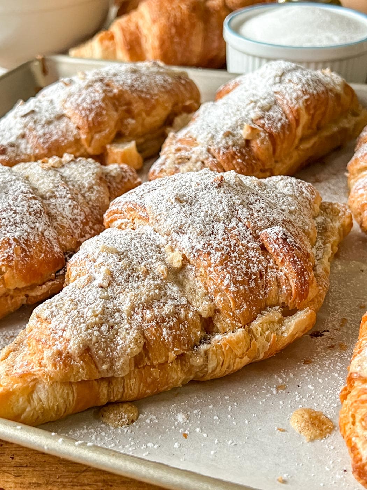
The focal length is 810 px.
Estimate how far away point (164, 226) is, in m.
0.369
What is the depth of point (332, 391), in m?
0.346
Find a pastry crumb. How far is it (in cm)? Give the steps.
Location: (311, 424)
Edges: (290, 417), (332, 431)
Apparent span = √((332 - 290)² + (431 - 417)²) = 44 px
Actual span ≈ 1.8 cm
Distance = focal length · actual span / apparent span = 810 · 1.8 / 44 = 33.1 cm
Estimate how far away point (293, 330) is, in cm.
35.4
